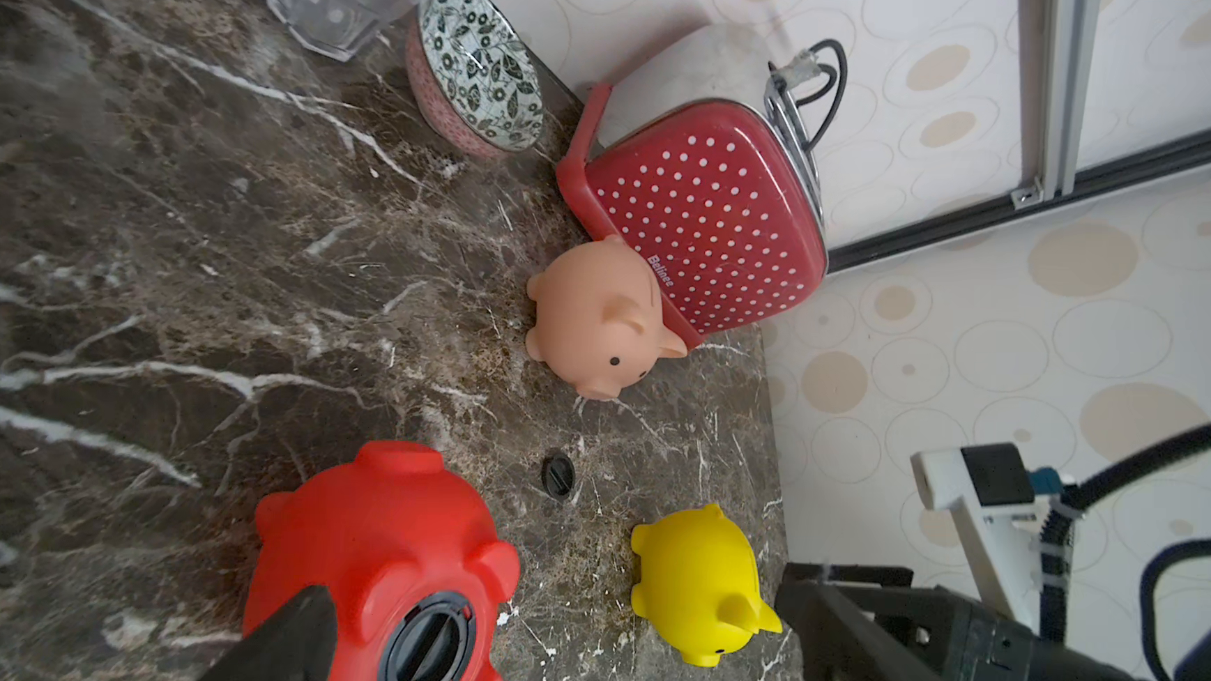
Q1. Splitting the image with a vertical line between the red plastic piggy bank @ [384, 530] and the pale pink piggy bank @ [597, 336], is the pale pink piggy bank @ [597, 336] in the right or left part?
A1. right

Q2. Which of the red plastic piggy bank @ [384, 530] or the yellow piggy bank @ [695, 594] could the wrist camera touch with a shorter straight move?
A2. the red plastic piggy bank

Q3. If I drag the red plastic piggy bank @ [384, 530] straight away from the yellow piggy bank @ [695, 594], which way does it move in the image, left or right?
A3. left

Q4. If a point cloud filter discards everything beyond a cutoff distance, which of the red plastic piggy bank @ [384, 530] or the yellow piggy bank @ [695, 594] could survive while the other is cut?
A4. the red plastic piggy bank

